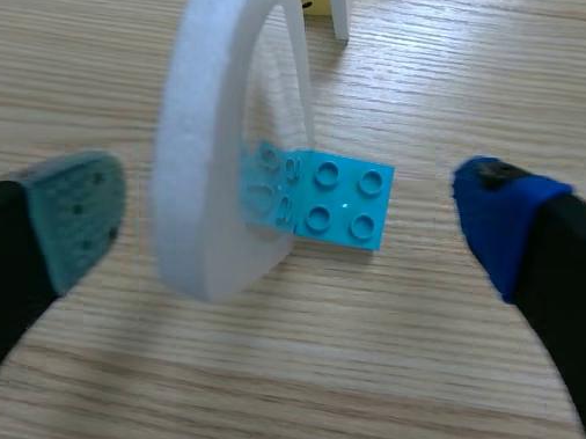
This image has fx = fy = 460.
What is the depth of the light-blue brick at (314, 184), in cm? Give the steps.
Physical size ≈ 3.2 cm
Endpoints: (304, 236), (321, 152)
Apparent size = sqrt((321 - 304)^2 + (236 - 152)^2) = 86 px
Distance = focal length * physical size / apparent size = 460 * 3.2 / 86 = 17.1 cm
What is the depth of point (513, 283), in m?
0.100
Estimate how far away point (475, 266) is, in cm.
18.7
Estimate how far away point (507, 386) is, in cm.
17.9
